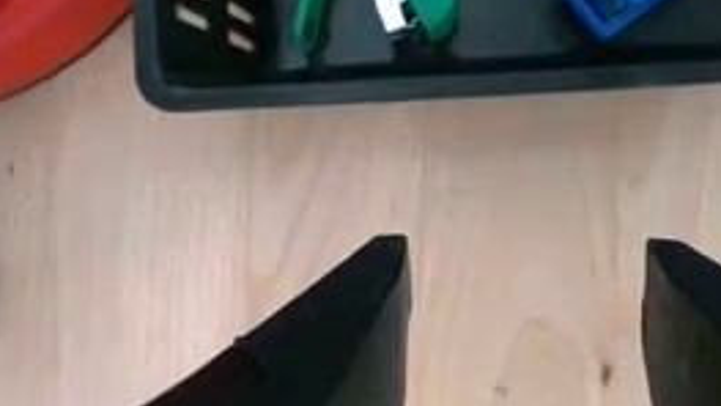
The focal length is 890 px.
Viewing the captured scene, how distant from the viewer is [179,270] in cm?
22.7

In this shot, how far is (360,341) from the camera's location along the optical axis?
77mm

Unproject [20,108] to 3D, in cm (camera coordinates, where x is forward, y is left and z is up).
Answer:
(23.3, 8.6, 2.5)

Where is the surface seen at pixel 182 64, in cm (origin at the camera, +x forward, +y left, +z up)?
(18.0, 3.5, 2.8)

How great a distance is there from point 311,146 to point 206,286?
1.69 inches

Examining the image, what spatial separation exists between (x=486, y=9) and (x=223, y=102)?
7.9cm

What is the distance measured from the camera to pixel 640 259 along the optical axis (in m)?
0.215

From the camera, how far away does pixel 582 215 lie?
216 millimetres

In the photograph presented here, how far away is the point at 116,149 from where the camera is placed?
230mm

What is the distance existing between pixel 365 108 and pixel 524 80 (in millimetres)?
65

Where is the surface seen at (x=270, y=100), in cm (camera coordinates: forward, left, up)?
(17.0, 1.7, 2.0)

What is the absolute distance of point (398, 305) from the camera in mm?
91

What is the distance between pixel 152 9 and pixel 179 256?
7.4 cm

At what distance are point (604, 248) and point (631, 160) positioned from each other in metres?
0.023

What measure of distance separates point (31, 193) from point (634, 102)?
0.153m

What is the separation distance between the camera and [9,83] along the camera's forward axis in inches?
8.77

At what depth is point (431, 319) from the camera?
22.0 centimetres

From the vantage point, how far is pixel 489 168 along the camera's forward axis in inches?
8.64
